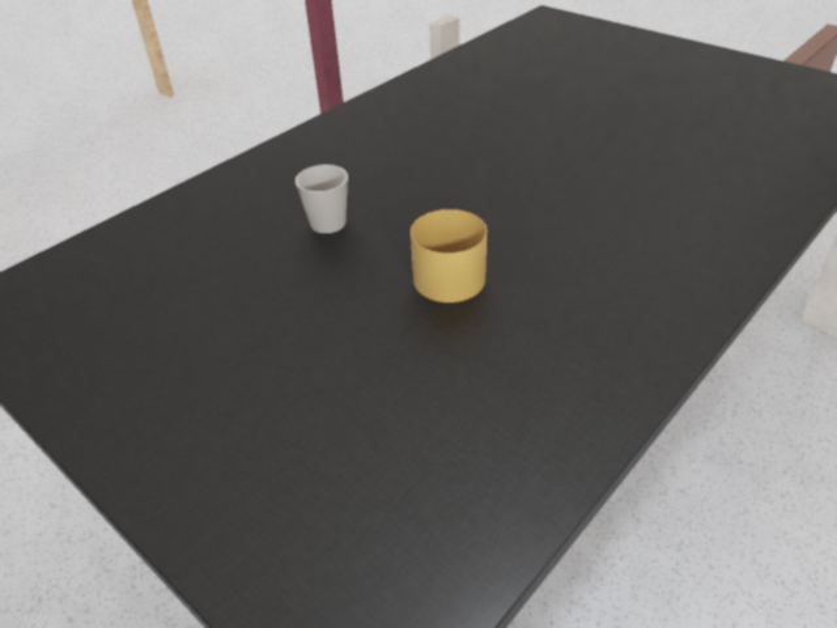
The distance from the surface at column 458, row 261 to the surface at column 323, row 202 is 0.262 metres.
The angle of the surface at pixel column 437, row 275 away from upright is 0 deg.
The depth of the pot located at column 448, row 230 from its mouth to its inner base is 0.083 metres.
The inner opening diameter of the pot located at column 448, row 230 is 0.104 metres.
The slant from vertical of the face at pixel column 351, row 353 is 90 deg.
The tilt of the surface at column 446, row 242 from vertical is 0 deg.
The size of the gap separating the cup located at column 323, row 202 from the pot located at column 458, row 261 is 0.154 metres.
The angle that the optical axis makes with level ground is 41 deg.
